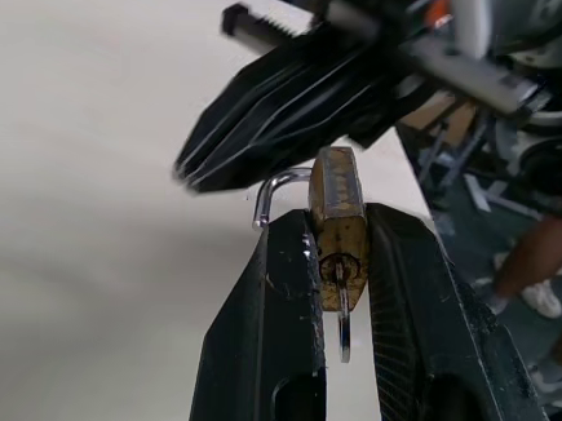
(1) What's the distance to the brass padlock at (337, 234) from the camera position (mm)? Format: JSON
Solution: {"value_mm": 94}
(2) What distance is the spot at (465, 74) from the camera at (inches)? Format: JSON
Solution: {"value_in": 5.7}
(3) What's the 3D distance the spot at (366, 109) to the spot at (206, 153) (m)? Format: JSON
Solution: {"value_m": 0.057}
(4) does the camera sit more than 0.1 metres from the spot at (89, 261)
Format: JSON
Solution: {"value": true}
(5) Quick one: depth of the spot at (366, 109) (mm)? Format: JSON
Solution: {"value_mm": 157}
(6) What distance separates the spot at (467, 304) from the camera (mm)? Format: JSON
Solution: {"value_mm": 69}
